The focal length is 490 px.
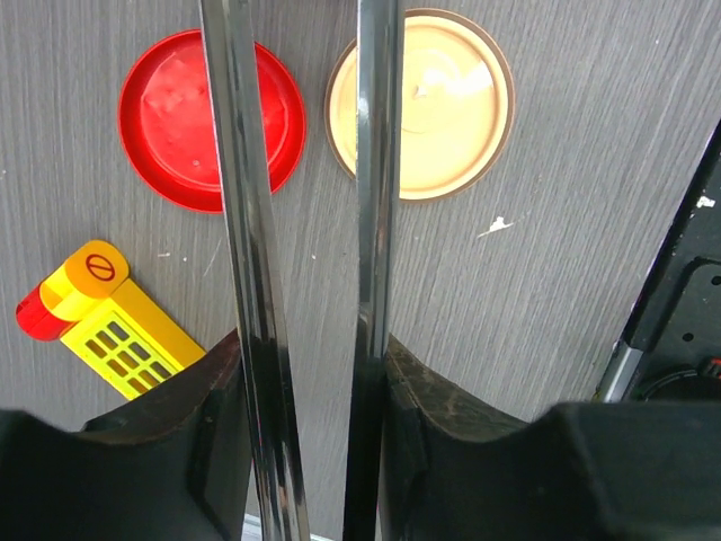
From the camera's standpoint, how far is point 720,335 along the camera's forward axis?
328 mm

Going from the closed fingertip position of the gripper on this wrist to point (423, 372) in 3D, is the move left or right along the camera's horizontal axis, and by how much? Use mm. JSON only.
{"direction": "right", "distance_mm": 28}

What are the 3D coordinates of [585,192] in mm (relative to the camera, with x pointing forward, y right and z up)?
(314, 138, 49)

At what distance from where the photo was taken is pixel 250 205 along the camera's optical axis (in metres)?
0.088

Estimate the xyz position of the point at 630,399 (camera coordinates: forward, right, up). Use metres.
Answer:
(0.352, 0.186, -0.090)

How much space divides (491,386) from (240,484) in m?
0.286

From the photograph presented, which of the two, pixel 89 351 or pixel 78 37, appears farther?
pixel 89 351

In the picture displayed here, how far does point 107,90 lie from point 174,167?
87mm

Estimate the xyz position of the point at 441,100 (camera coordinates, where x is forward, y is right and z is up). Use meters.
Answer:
(0.297, 0.048, 0.102)

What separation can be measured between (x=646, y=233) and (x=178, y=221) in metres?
0.317

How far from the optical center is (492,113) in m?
0.299

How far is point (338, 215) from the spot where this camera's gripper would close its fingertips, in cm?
19.9

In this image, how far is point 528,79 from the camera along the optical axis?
29.6 centimetres

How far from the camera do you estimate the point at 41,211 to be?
36.8cm

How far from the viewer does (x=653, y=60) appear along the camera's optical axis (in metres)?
0.285

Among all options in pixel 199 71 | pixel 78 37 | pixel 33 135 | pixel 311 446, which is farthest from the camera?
pixel 311 446

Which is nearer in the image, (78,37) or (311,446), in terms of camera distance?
(78,37)

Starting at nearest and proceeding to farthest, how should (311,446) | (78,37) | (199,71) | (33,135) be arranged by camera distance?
1. (199,71)
2. (78,37)
3. (33,135)
4. (311,446)

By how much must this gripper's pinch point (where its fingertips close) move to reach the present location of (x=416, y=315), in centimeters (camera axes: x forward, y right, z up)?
(20.8, 5.5, -1.3)

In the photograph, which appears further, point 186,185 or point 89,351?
point 89,351

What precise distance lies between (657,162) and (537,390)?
17.0cm

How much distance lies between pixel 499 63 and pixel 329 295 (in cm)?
18.7

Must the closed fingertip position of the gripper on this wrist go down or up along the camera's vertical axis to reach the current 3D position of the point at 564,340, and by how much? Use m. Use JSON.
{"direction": "down", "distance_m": 0.030}

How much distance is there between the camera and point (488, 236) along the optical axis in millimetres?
331

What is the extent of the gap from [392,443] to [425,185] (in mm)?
237

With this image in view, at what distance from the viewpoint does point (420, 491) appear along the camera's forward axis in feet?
0.245

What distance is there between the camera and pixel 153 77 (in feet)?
0.888
